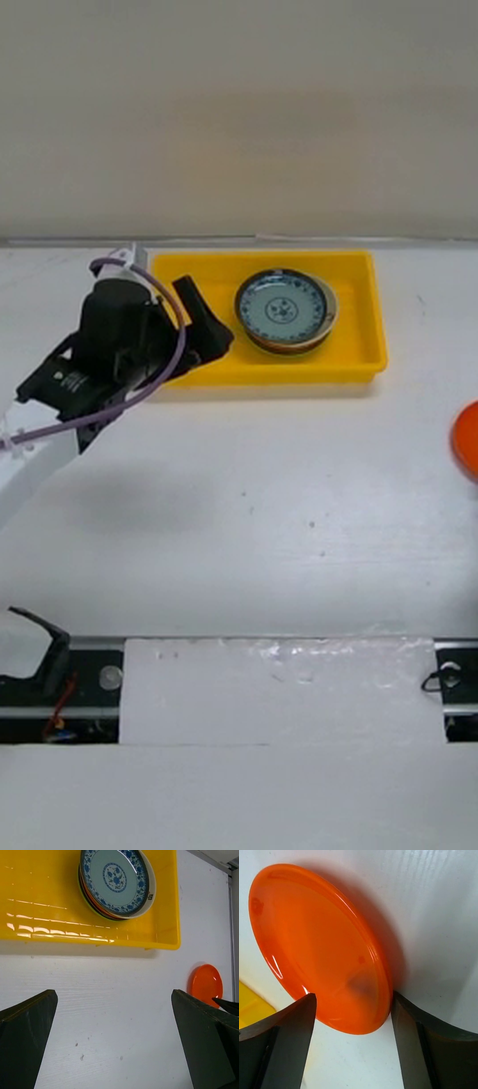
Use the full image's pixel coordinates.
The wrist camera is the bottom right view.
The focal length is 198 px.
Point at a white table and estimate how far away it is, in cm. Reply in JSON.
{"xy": [458, 909], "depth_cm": 9.3}
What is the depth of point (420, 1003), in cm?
13.8
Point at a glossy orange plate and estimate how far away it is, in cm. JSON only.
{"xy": [319, 949], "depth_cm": 16.2}
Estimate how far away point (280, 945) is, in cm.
19.3
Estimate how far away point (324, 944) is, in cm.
15.4
